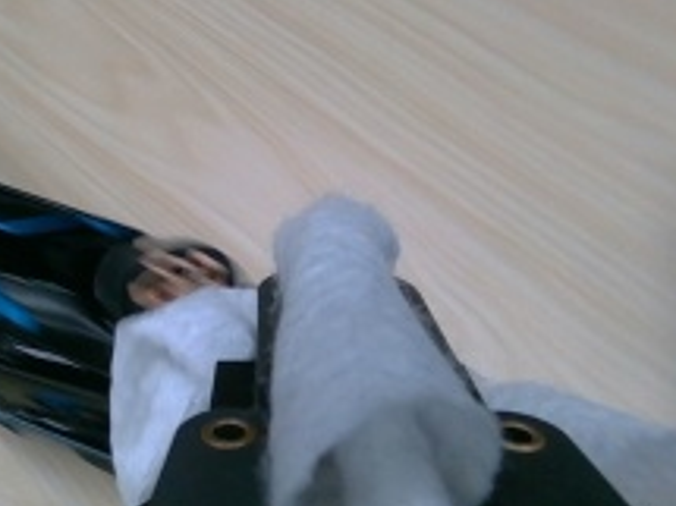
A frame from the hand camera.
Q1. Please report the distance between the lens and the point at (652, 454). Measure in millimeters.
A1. Maybe 103 mm.

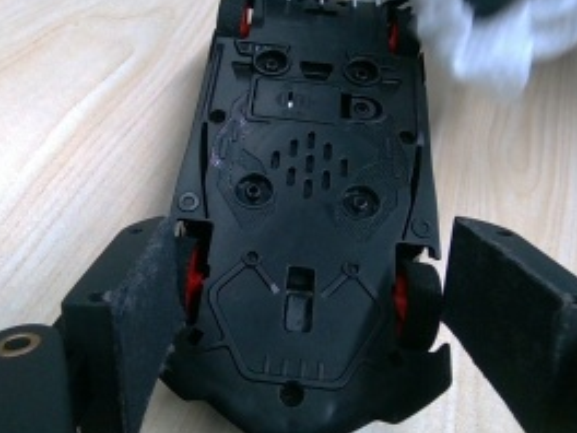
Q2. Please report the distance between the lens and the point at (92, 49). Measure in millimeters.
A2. Maybe 173 mm.

